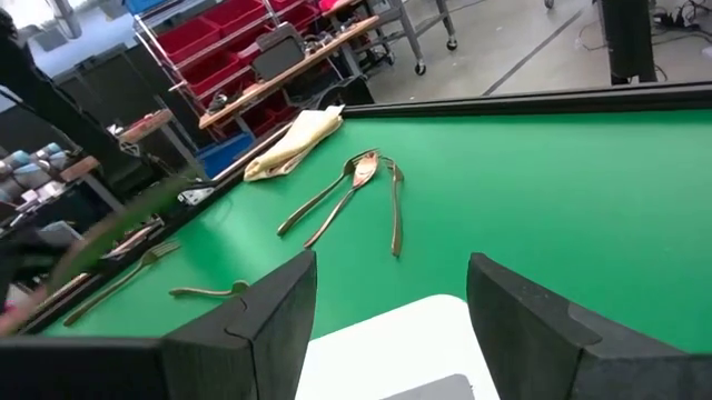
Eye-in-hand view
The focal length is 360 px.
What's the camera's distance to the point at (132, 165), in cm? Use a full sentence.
The distance between the lens and the point at (132, 165) is 60.3 centimetres.
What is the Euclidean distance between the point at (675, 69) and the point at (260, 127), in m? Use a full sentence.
A straight line from the point at (675, 69) to the point at (260, 127) would be 3.047 metres long.
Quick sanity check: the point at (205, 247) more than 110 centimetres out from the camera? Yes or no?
no
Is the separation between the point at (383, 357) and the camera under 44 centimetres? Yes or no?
yes
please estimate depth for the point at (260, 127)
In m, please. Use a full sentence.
The depth of the point at (260, 127) is 3.467 metres.
